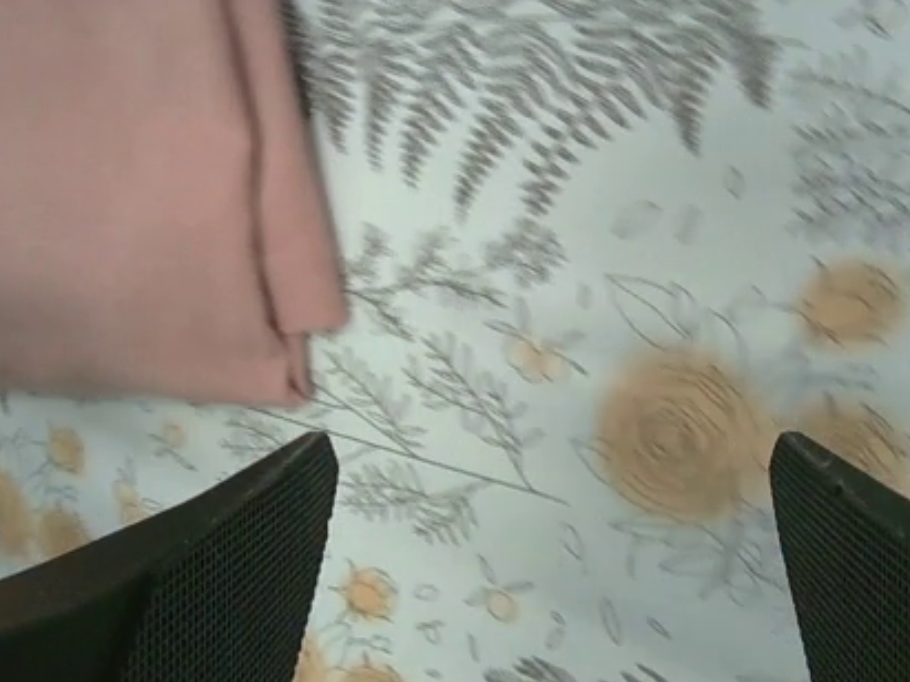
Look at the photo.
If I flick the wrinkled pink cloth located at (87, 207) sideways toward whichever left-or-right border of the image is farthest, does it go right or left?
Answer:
right
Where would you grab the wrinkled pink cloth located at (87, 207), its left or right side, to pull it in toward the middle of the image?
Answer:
right
